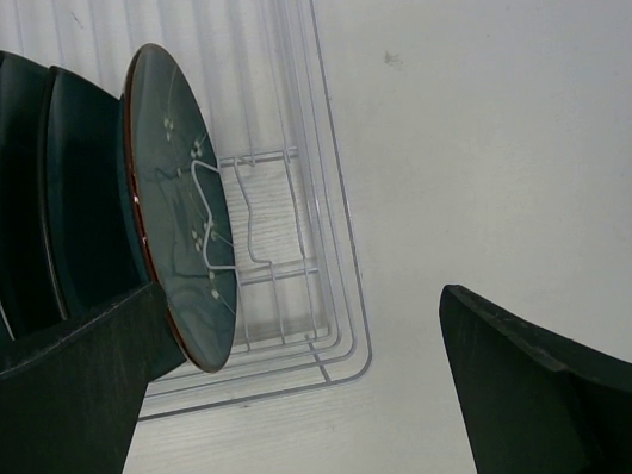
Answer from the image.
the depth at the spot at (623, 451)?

Approximately 6.1cm.

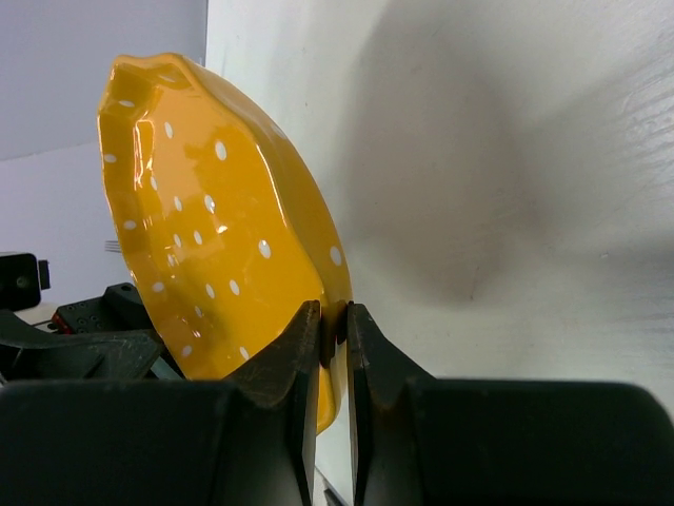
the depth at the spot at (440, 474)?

Approximately 3.0cm.

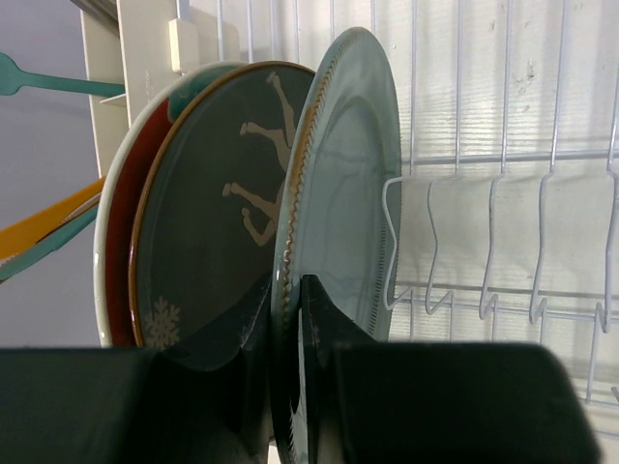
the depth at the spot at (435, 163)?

Approximately 29.2cm.

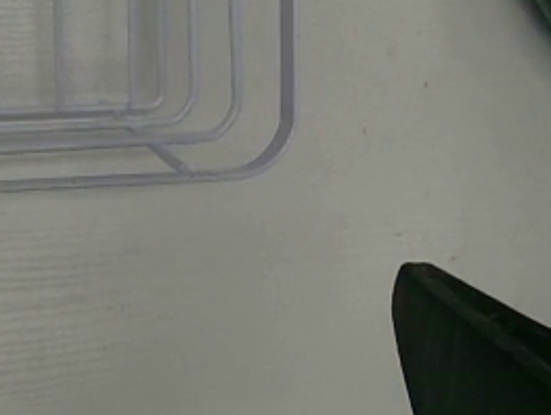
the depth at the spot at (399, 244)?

Approximately 40.6cm.

